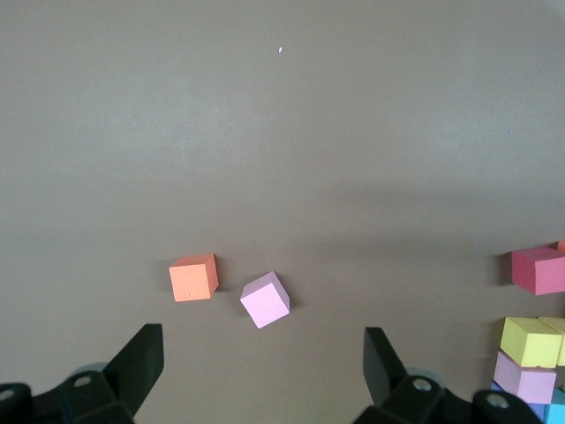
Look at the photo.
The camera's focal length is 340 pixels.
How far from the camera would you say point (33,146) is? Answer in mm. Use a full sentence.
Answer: The z-distance from the camera to point (33,146) is 580 mm.
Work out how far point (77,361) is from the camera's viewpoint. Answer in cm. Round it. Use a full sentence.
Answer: Point (77,361) has a depth from the camera of 65 cm.
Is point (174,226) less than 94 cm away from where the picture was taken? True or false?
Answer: True.
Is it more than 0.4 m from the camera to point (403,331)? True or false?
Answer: True.
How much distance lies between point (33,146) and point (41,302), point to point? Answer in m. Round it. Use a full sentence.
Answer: The distance of point (33,146) from point (41,302) is about 0.29 m.
